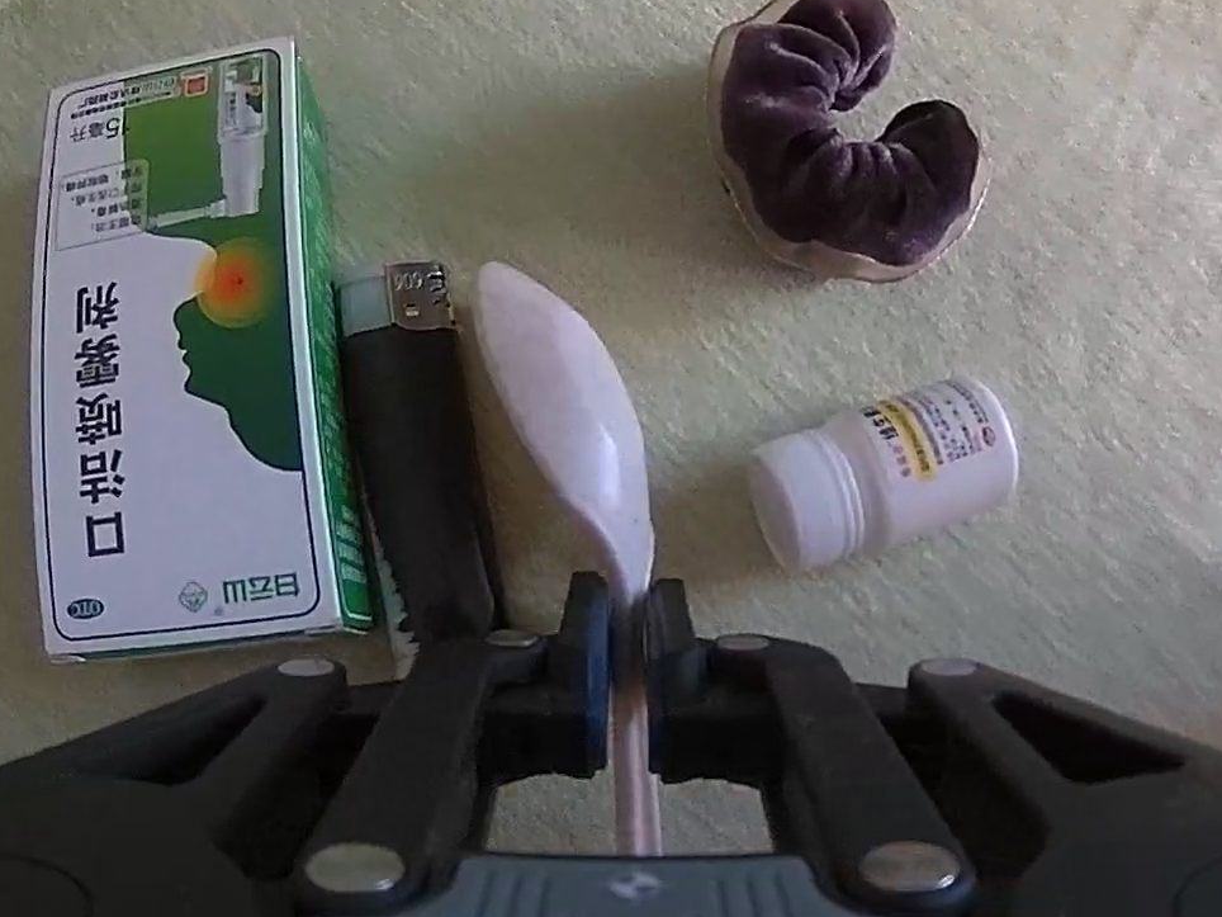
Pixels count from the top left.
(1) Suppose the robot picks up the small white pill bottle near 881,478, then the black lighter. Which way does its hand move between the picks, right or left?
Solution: Left
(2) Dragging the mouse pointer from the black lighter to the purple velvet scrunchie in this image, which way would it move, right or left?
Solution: Right
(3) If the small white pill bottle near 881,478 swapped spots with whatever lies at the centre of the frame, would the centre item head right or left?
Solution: Right
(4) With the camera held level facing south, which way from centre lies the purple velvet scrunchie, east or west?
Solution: West
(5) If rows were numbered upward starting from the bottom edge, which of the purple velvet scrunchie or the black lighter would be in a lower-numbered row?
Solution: The black lighter
